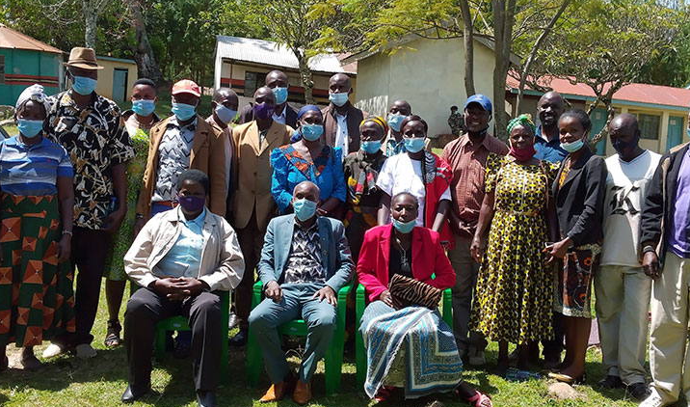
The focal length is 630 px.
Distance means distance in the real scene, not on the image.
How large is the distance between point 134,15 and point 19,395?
2561 cm

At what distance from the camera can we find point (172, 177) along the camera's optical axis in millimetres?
5122

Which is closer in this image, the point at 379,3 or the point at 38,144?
the point at 38,144

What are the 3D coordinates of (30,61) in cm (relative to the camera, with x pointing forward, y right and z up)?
(2304, -1167, 527)

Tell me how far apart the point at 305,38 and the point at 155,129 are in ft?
64.8

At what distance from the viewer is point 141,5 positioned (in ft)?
87.6

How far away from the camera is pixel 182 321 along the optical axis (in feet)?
15.0

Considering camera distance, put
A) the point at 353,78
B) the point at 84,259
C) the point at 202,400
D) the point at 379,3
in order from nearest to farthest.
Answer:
the point at 202,400, the point at 84,259, the point at 379,3, the point at 353,78

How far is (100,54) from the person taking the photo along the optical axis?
30.8 m

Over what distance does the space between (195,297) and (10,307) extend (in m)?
1.46

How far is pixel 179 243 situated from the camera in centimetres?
467

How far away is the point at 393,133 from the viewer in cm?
593

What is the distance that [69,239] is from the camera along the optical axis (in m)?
4.88

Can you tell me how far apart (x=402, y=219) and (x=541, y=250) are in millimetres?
1096

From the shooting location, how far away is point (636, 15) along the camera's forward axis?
23164mm

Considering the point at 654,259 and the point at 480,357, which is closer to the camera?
the point at 654,259

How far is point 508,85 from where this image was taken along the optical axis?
84.0 ft

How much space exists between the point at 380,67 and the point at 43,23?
15.7 meters

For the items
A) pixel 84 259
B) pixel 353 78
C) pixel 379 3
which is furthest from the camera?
pixel 353 78

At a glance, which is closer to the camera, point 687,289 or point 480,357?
point 687,289

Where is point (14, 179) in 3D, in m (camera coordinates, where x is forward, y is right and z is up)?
(4.68, -2.48, 0.18)

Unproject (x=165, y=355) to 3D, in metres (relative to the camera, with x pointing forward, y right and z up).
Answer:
(5.20, -1.48, -1.25)

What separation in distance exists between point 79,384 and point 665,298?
14.0ft
